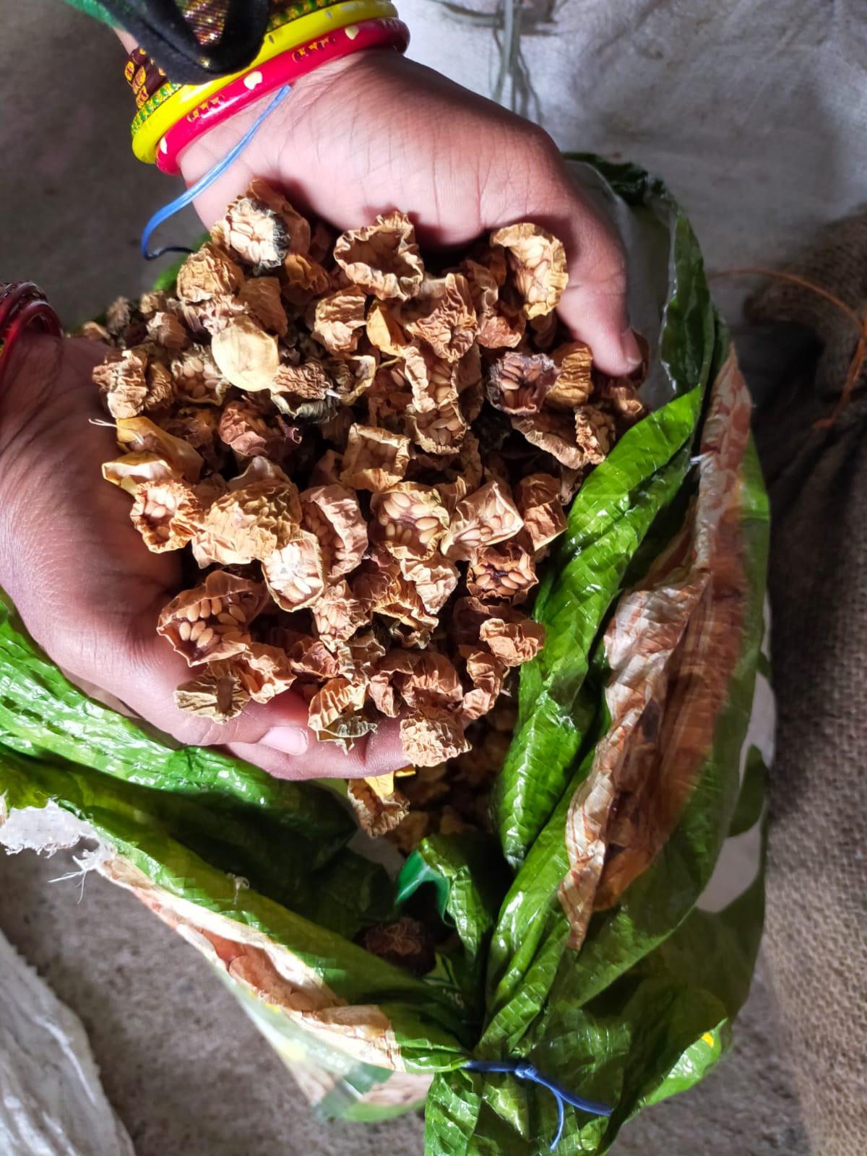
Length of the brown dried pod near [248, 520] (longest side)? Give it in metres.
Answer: 0.028 m
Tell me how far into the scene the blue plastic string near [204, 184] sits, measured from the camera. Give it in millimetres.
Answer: 326 mm
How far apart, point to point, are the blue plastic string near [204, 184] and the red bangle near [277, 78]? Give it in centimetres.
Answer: 3.8 cm
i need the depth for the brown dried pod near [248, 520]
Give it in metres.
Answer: 0.274 m
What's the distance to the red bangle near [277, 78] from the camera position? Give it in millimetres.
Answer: 302 mm
